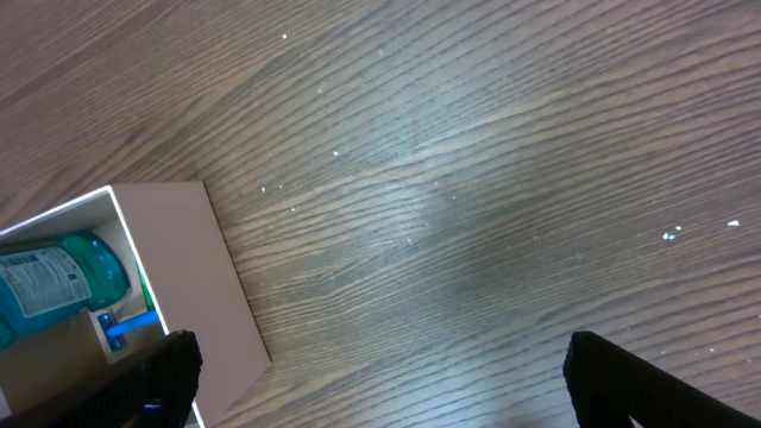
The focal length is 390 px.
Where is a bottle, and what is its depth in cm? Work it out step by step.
Pixel: (64, 277)
Edge pixels: (37, 246), (66, 318)
Span in the image = sqrt((66 - 37)**2 + (318 - 246)**2) = 78 px
True span ~ 6.7 cm
Distance from the camera = focal length * true span / span in the image = 390 * 6.7 / 78 = 33.5 cm
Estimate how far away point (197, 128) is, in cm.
35.7
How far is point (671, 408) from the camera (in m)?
0.061
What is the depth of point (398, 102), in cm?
31.8
